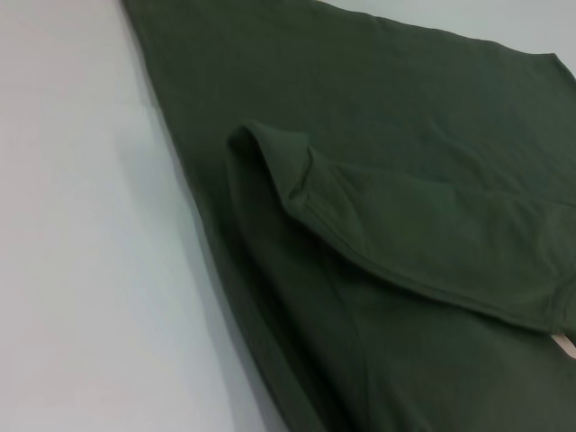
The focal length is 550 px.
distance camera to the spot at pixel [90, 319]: 0.201 m
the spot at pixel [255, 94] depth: 0.342 m
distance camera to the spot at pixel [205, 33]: 0.366 m
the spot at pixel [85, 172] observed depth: 0.248 m
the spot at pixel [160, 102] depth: 0.303 m
